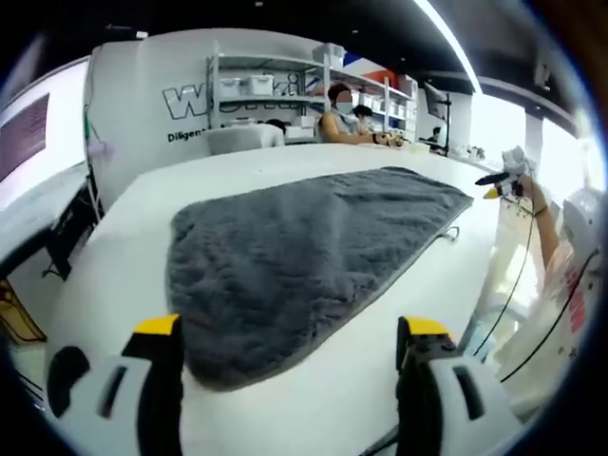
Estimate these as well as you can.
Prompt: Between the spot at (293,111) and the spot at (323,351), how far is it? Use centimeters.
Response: About 333.0 centimetres

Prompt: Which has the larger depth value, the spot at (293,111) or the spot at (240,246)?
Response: The spot at (293,111)

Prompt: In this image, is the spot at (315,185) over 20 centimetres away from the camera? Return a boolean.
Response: True

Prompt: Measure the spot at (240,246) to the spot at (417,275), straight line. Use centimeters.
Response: About 20.2 centimetres

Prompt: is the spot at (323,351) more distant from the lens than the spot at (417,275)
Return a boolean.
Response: False

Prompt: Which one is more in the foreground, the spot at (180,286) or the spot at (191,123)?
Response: The spot at (180,286)

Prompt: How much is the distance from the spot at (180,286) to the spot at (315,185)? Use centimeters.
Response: About 30.7 centimetres

